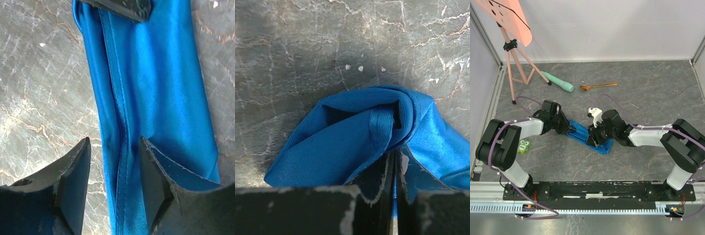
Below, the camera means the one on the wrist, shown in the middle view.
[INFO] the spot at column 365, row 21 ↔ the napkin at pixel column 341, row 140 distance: 52 millimetres
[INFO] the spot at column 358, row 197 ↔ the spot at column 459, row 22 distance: 132 millimetres
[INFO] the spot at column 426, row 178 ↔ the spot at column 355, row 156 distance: 36 millimetres
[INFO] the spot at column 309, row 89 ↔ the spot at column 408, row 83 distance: 59 millimetres
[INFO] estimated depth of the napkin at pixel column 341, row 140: 109 millimetres
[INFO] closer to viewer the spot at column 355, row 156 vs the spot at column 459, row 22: the spot at column 355, row 156
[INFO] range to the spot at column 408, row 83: 137 millimetres
